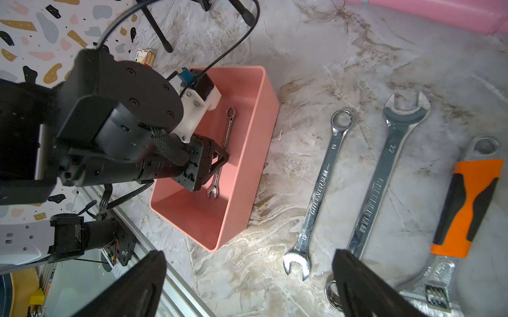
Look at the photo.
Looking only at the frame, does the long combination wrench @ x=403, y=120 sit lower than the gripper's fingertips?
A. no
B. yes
A.
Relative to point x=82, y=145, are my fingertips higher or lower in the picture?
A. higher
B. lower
B.
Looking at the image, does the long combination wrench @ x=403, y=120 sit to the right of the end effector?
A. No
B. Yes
B.
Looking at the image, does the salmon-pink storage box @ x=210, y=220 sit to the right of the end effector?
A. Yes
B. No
B.
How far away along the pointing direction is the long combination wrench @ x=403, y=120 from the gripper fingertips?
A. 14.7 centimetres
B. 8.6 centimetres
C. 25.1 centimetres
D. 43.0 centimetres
A.
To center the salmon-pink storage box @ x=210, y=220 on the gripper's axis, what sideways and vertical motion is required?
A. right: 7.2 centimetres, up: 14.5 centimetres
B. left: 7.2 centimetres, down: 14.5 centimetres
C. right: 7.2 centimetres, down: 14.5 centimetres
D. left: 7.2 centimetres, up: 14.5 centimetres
B.
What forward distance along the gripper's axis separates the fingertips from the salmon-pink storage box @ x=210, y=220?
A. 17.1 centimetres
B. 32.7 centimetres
A.
